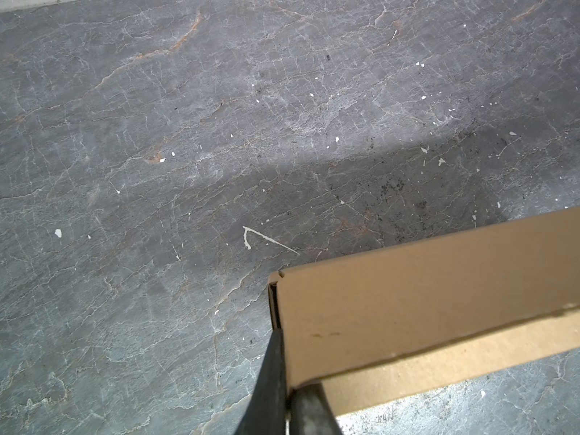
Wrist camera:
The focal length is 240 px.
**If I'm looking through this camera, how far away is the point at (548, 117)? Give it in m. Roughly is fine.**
0.33 meters

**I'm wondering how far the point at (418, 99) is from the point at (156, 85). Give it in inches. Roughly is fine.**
14 inches

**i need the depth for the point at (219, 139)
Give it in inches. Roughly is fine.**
12 inches

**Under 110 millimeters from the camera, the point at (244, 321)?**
nope

